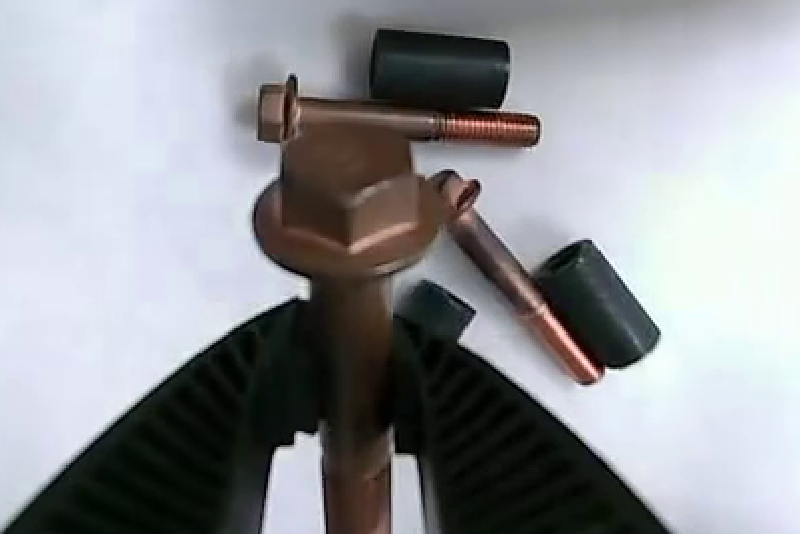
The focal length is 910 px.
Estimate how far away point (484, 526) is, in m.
0.09
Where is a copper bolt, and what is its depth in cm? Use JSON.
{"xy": [498, 264], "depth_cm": 24.2}
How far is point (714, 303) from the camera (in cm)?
26.2
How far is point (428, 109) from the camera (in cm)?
23.7
